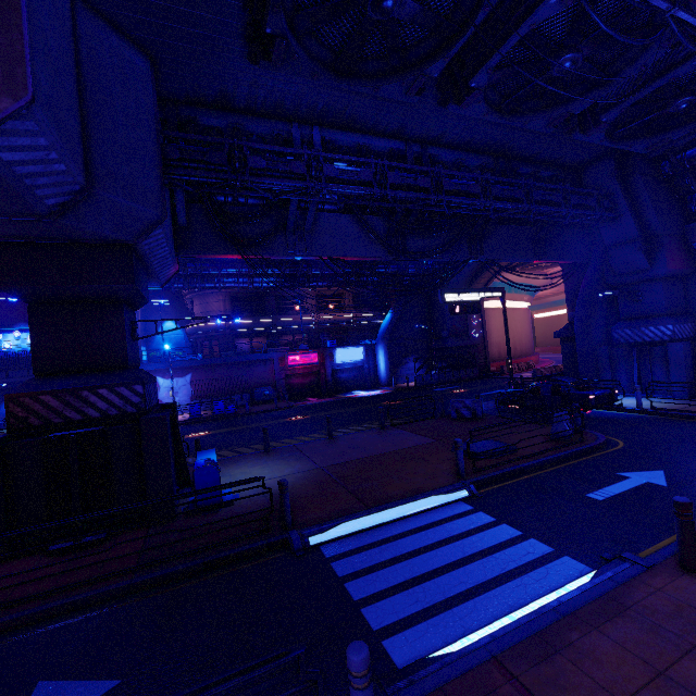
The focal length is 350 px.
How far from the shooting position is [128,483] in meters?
8.83

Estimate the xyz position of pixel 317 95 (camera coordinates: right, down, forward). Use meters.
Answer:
(-1.06, -8.62, 11.86)

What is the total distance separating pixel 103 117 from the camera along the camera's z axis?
8.39 m

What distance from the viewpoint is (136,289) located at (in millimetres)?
9961

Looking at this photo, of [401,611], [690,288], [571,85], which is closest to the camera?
[401,611]

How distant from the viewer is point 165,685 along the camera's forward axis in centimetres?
447

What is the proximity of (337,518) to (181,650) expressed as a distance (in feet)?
12.7

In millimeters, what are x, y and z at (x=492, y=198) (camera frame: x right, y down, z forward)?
(6088, -6318, 14703)

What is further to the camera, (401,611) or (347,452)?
(347,452)

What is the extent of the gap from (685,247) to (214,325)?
37641 mm

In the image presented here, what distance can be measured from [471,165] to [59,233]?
16794mm

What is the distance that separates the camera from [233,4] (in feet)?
28.3

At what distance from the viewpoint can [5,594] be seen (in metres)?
6.47

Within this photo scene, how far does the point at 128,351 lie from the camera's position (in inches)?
393

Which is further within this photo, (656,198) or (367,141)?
(656,198)

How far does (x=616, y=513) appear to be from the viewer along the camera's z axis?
24.7 ft

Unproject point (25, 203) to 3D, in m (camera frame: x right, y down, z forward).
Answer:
(-6.40, -2.86, 6.90)

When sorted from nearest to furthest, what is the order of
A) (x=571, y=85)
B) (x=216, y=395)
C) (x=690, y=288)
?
(x=571, y=85) < (x=690, y=288) < (x=216, y=395)

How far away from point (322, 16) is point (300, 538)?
1198cm

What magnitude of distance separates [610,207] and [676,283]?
18.2ft

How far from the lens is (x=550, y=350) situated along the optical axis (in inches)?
2849

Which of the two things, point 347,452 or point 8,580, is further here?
point 347,452

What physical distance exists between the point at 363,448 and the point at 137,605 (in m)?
8.91
